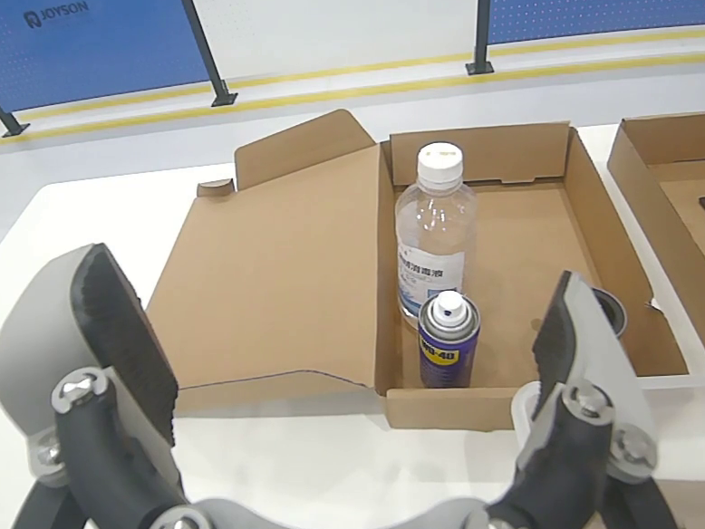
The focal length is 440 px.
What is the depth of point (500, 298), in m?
0.420
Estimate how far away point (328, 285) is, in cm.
39.6
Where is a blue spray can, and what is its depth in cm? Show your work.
Pixel: (449, 338)
Edge pixels: (419, 339), (478, 339)
Size in pixels = 478 - 419 = 59 px
Real size ≈ 4.1 cm
Distance = focal length × real size / size in pixels = 440 × 4.1 / 59 = 30.6 cm
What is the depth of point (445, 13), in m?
2.202
